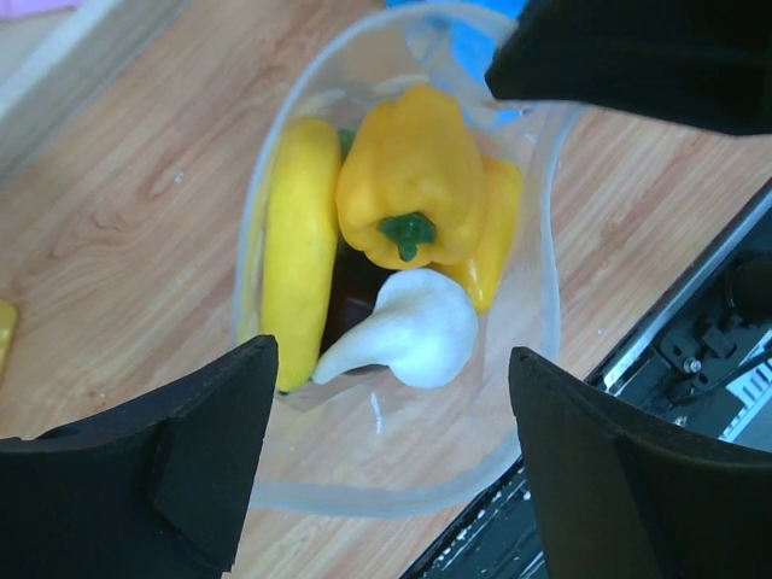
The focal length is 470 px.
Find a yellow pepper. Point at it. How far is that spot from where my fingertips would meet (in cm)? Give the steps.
Where the fingertips would meet: pixel (391, 352), depth ≈ 14.9 cm
Yellow pepper: pixel (411, 183), depth ≈ 19.7 cm
Forward = object depth − fingertip depth = 19.7 − 14.9 = 4.8 cm
Right of the fingertips ≈ 0.8 cm
Down from the fingertips ≈ -6.4 cm
Straight-line distance = √(forward² + right² + down²) = √(4.8² + 0.8² + (-6.4)²) = 8.0 cm
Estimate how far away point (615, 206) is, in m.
0.405
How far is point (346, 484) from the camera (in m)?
0.380
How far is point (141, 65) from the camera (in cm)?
36.1
